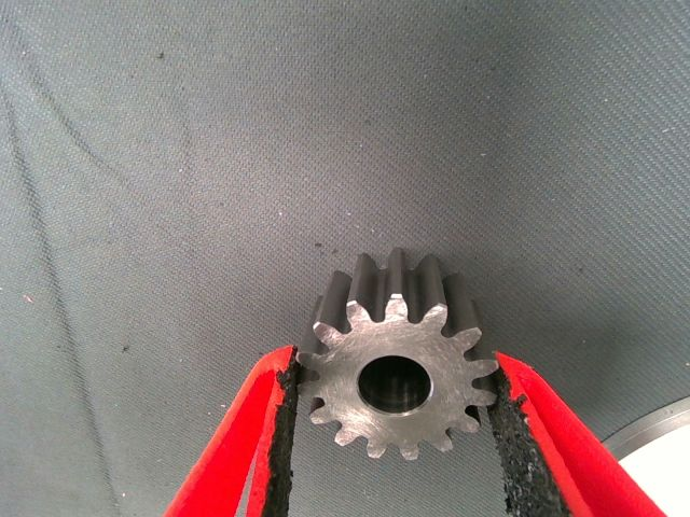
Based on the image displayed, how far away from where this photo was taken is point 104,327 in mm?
115

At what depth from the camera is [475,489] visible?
0.127m

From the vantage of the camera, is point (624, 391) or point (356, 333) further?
point (624, 391)

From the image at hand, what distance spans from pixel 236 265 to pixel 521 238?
0.068m

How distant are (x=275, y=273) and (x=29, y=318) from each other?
74 mm

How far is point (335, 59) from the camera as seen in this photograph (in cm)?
8.3

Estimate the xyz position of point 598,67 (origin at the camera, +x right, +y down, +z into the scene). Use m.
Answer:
(0.047, -0.038, 0.080)

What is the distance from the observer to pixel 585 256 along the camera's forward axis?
0.095 m

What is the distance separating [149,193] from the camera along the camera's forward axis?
0.324 ft

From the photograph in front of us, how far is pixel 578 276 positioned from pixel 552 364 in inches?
0.99

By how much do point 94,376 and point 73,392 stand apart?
1.1 cm

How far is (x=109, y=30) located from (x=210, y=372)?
0.282ft

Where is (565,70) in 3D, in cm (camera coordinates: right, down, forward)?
(4.1, -3.7, 8.0)

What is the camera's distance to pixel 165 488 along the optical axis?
140 mm

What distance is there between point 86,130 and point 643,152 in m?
0.120

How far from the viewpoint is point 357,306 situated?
7.7 centimetres

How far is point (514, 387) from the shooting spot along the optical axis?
0.079 metres

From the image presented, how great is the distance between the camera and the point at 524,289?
9.9 cm

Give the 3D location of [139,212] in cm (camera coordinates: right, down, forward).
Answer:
(-5.1, -1.2, 10.1)

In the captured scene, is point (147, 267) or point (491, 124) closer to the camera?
point (491, 124)
